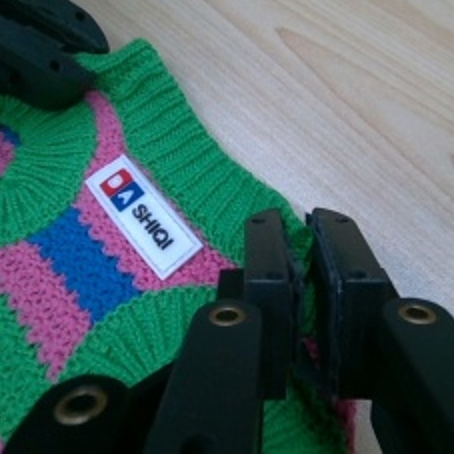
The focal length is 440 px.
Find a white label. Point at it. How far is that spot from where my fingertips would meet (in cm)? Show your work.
Where the fingertips would meet: at (295, 239), depth ~ 11.2 cm
White label: at (143, 217), depth ~ 10.6 cm
Ahead = object depth - fingertip depth = 10.6 - 11.2 = -0.6 cm
Right of the fingertips ~ -3.8 cm
Down from the fingertips ~ -0.6 cm
Distance = sqrt(ahead**2 + right**2 + down**2) = sqrt((-0.6)**2 + (-3.8)**2 + (-0.6)**2) = 3.9 cm
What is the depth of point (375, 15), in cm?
15.9
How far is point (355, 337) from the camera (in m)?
0.074
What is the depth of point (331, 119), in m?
0.141
